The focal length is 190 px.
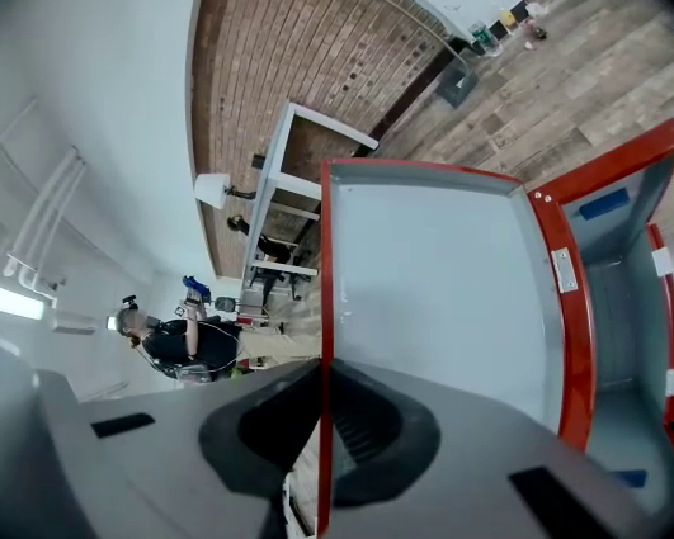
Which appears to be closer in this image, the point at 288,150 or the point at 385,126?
the point at 385,126

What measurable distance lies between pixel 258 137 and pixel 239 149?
0.216m

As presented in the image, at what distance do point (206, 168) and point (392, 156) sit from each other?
5.422 feet

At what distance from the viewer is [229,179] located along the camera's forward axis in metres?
0.992

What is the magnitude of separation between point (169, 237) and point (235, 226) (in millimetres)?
1572

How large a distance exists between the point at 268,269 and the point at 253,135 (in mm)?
1285

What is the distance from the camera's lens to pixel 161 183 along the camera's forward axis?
1406mm

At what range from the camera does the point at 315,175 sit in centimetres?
166.3

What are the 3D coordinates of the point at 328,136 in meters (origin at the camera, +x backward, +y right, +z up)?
(-1.293, -0.059, 1.013)

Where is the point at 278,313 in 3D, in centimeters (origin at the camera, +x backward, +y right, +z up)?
(-324.7, -101.7, -78.1)

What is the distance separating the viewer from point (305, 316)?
6.758 feet

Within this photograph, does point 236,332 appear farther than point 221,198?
Yes

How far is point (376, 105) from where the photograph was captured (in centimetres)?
106.6

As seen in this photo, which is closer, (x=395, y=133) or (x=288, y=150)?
(x=395, y=133)

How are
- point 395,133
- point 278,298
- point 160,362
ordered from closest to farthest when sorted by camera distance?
1. point 160,362
2. point 395,133
3. point 278,298

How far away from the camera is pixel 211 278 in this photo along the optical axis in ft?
13.165

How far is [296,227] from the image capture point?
2.438 m

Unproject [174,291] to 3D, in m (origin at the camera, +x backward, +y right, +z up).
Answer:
(-3.731, -3.849, -0.526)

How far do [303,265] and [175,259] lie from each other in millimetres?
2784

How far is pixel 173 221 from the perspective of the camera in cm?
199.3

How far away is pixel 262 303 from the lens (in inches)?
170.96

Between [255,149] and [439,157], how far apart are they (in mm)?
1374

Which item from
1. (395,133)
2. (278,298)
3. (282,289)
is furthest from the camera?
(278,298)
